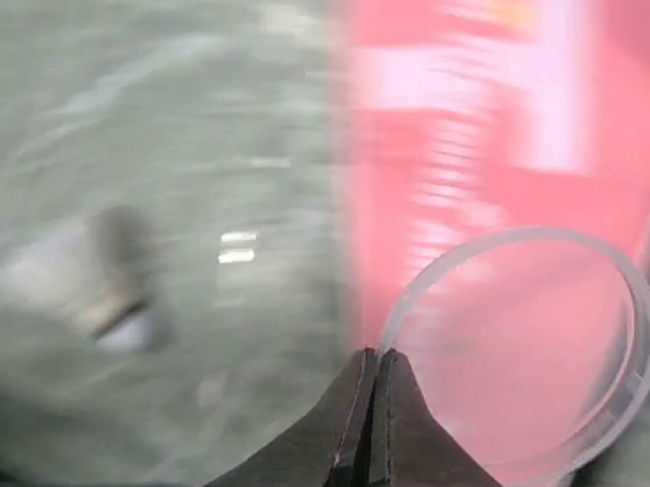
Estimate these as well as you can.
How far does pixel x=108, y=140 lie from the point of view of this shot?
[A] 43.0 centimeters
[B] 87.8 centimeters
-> A
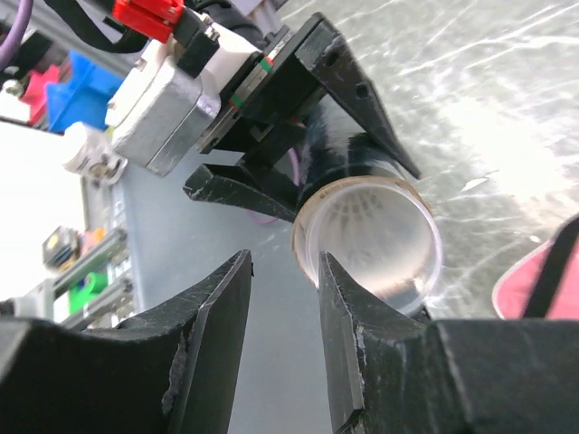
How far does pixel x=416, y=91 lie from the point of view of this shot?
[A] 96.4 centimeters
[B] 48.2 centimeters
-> B
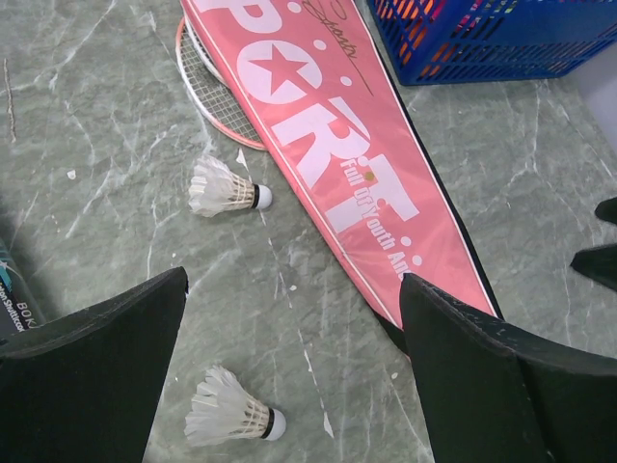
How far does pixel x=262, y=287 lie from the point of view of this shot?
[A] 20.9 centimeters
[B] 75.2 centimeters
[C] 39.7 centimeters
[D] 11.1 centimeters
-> C
